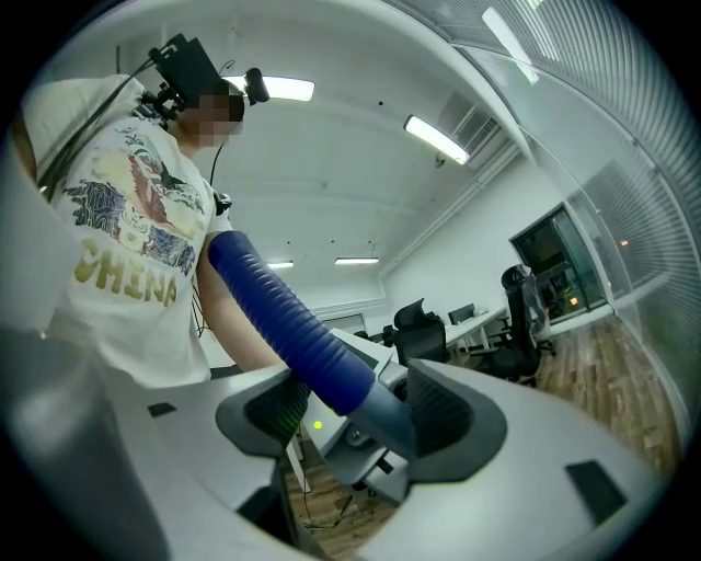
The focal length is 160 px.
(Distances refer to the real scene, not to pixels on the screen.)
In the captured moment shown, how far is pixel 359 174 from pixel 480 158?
2373 mm

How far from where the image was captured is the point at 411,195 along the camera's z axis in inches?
138.89

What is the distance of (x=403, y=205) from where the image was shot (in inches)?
148.79

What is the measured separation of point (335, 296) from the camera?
527.4cm

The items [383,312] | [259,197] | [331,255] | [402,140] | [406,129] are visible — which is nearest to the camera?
[406,129]

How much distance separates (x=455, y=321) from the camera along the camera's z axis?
2746mm

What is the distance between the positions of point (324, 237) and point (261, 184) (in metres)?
2.053

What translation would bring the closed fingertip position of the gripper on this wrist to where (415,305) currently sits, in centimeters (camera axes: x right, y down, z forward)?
(44.5, 12.2, 101.6)

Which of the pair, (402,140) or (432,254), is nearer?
(402,140)

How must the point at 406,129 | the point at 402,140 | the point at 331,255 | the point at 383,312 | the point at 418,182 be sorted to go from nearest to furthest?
the point at 406,129 → the point at 402,140 → the point at 418,182 → the point at 331,255 → the point at 383,312

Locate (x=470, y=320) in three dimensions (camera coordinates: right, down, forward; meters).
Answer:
(2.145, 0.738, 2.631)

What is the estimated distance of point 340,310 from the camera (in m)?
5.154

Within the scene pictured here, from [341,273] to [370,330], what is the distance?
2230mm

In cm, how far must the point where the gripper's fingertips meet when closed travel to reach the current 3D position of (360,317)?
575.9

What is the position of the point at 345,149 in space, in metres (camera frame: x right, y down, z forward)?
(-0.138, -2.167, 2.308)

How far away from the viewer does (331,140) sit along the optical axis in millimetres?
2122

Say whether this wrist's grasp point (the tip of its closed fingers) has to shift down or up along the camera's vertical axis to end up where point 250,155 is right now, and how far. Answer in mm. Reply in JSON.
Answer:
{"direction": "up", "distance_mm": 1986}

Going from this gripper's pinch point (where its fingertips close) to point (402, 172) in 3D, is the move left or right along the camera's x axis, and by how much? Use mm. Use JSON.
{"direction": "right", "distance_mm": 989}

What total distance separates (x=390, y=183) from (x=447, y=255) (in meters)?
2.172

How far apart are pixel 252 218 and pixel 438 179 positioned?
13.713ft

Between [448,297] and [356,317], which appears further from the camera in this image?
[356,317]

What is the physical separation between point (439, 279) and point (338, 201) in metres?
3.110

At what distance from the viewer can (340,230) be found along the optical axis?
4153 mm

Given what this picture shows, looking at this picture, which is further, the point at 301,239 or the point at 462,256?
the point at 301,239

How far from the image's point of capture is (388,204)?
3.654 meters

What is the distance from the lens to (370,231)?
4453mm

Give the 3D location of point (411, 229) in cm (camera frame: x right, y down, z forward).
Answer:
(170.0, -151.1, 463.0)
